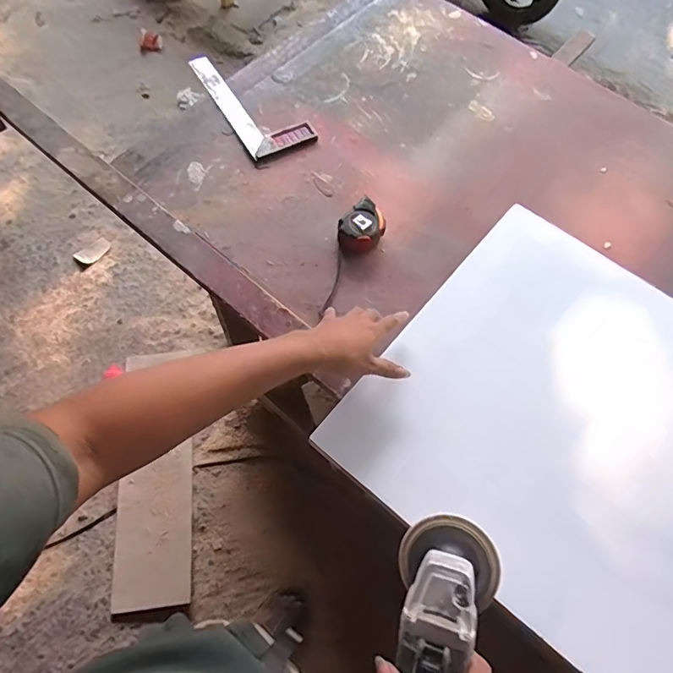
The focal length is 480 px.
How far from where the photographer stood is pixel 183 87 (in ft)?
7.491

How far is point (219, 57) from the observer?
7.579ft

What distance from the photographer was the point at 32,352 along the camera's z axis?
166.1 cm

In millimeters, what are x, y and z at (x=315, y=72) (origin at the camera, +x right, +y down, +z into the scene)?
(-41, -524, 956)

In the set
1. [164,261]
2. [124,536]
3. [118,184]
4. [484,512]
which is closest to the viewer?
[484,512]

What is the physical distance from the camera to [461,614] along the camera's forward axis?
0.437 meters

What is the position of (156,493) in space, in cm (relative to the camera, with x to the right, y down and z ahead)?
(-54.0, 47.1, 144.8)

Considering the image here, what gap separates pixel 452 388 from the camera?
754 mm

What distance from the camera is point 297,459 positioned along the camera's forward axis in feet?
4.763

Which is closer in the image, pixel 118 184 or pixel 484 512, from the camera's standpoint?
pixel 484 512

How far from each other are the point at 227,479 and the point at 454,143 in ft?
3.698

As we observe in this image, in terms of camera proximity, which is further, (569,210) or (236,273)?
(569,210)

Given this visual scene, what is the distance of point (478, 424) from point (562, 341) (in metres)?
0.182

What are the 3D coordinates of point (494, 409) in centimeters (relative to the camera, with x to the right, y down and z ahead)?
(24.2, 11.2, 73.9)

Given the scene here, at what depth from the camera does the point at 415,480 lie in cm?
74.3

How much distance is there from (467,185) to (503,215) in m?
0.087

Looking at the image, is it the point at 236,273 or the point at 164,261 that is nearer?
the point at 236,273

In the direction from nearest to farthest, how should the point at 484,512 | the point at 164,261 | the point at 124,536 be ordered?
the point at 484,512 < the point at 124,536 < the point at 164,261

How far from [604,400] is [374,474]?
1.155ft

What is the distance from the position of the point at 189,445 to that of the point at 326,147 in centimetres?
103.2

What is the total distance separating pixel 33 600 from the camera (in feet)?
4.427

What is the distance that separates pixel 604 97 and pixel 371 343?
789mm

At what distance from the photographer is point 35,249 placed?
1853mm
